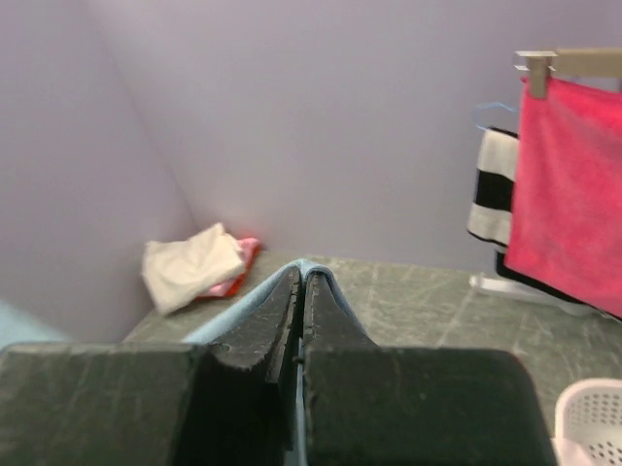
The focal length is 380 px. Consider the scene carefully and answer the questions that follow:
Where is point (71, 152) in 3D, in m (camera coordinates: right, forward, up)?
(-0.556, 0.851, 0.177)

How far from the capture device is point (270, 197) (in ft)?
3.22

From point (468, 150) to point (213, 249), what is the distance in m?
0.69

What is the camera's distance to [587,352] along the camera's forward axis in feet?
2.07

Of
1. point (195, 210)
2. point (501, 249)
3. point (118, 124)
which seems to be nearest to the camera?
point (501, 249)

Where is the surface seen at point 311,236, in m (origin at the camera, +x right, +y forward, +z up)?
(-0.019, 1.000, -0.013)

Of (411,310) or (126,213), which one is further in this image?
(126,213)

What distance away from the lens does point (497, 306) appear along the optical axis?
75.0cm

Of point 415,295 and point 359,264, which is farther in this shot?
point 359,264

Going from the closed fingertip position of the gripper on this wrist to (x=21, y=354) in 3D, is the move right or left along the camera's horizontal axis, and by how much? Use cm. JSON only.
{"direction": "left", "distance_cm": 2.1}

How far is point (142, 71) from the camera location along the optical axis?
920mm

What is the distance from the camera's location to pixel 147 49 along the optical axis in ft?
2.87

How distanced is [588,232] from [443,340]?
1.065 feet

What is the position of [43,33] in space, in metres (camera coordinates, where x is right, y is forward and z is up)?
(-0.574, 0.788, 0.413)

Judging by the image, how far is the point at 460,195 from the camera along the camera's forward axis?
75.2 cm

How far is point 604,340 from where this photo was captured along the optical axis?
641 mm

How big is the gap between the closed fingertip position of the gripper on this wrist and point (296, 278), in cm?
1.7

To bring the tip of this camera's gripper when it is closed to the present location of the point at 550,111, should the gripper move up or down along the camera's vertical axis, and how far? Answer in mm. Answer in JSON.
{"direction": "up", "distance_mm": 167}

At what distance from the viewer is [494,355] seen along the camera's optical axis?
3.3 centimetres

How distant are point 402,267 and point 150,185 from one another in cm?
70.3

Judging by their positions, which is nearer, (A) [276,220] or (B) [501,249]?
(B) [501,249]

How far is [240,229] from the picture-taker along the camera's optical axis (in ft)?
3.64

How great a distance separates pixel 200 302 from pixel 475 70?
80.3cm

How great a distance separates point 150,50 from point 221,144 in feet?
0.85

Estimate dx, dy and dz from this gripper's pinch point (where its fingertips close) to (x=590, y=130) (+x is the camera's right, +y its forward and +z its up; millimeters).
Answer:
(321, 289, 136)

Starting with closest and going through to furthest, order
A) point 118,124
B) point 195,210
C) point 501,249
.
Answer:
1. point 501,249
2. point 118,124
3. point 195,210

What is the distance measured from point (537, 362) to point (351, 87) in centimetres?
58.7
